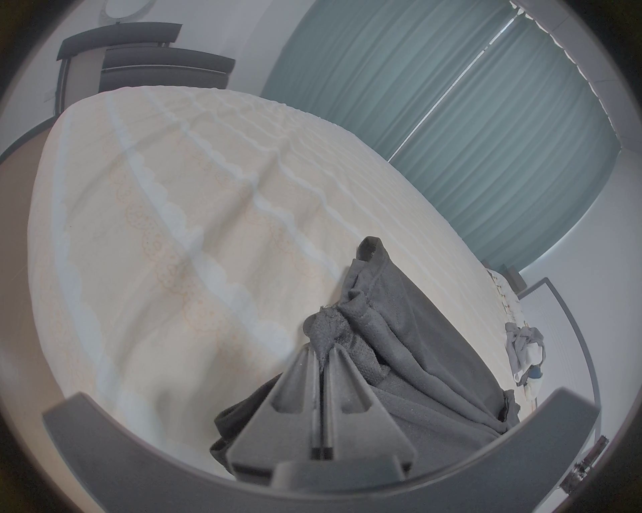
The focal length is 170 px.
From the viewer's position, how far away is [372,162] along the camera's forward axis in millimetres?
610

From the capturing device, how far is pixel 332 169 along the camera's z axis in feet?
0.978

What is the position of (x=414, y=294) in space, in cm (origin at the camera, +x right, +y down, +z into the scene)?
(10.5, 4.2, 17.7)

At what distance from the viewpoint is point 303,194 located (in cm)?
19.1

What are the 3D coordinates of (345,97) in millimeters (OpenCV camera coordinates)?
(239, -1494, 1260)

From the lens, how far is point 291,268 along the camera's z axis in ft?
0.412

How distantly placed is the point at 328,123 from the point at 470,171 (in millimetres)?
1302

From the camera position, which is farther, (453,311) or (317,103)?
(317,103)

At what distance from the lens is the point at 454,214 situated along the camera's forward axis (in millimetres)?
1319

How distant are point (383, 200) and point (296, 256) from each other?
0.289 meters

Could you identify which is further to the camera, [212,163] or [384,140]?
[384,140]

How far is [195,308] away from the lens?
76 millimetres

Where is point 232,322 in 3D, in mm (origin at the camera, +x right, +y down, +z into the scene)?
(-47, 35, 84)

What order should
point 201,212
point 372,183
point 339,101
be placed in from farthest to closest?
point 339,101, point 372,183, point 201,212

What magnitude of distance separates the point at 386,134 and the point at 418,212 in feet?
4.111

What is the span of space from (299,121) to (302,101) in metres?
1.594

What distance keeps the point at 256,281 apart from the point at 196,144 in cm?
17.5

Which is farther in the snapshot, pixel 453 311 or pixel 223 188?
pixel 453 311

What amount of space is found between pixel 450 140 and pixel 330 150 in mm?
1456

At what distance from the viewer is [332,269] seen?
0.148 metres

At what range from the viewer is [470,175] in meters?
1.114

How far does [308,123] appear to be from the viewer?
1.619 ft

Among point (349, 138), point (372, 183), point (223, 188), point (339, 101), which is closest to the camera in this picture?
point (223, 188)
